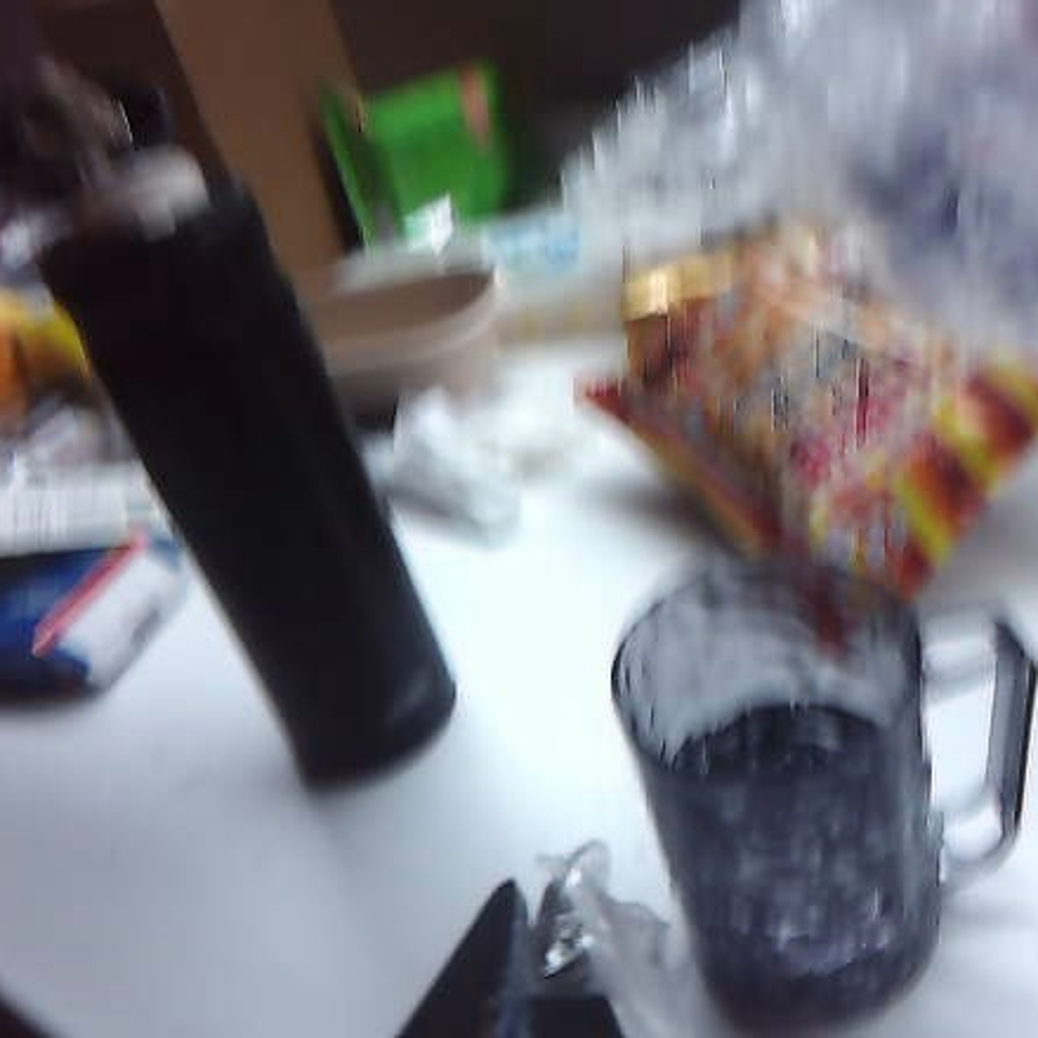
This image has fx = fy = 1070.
Operator: If a spotlight crossed the photo starting at the right edge, would it light the handle before or after lighting the centre?
Robot: before
Operator: If this photo were printed on clear film and viewed from the back, would the handle be on the right or left of the cup?
Robot: left
Operator: Imagine wiping the image blank with a sideways stroke beginning at the left border. Does the cup vanish ahead of the centre point?
Robot: no
